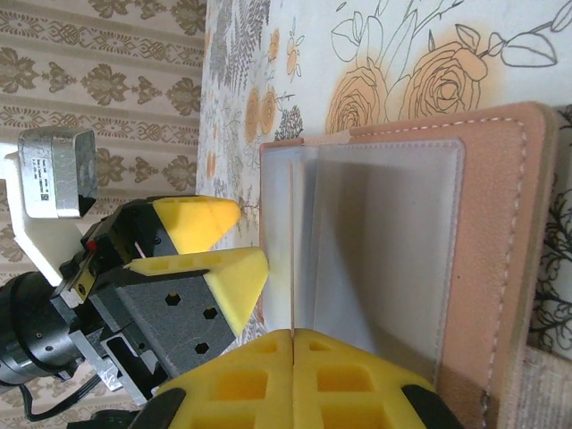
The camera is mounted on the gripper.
<question>What depth would a depth sensor at the camera report for the card holder near (500, 269)?</question>
<answer>6.2 centimetres.</answer>
<question>Tell which is farther away: the silver box near (54, 172) or the spot at (446, 126).</question>
<answer>The silver box near (54, 172).</answer>
<question>How far back from the lens is the spot at (47, 135)?</question>
<answer>15.7 centimetres.</answer>
<question>How far into the scene is the spot at (77, 66), counting from the camera?</question>
<answer>57.8 centimetres.</answer>
<question>The spot at (81, 99) is how far from the camera?</question>
<answer>59.0 centimetres.</answer>
<question>What depth does the camera see the spot at (379, 374) at?</question>
<answer>6.8 centimetres.</answer>
